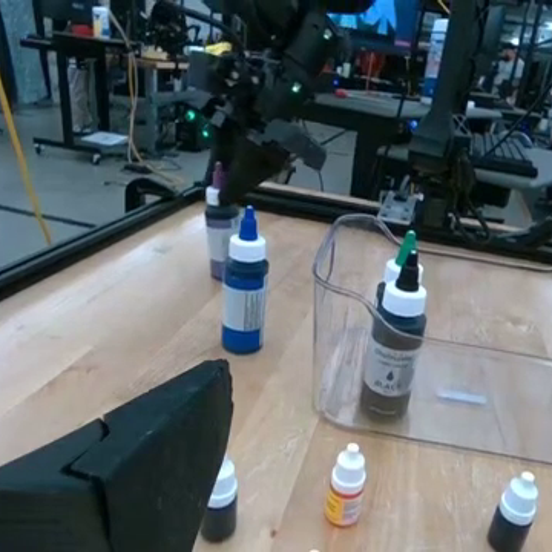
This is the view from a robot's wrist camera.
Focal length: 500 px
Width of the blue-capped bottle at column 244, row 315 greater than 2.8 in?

No

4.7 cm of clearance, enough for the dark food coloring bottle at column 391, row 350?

Yes

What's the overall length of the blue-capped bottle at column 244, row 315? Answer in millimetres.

Somewhere around 118 mm.

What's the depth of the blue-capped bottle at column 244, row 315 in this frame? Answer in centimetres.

That's 38.8 cm.

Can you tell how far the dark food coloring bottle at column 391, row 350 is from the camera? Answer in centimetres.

31.7 cm or so.

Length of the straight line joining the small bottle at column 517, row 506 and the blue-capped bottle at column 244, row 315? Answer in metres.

My estimate is 0.233 m.

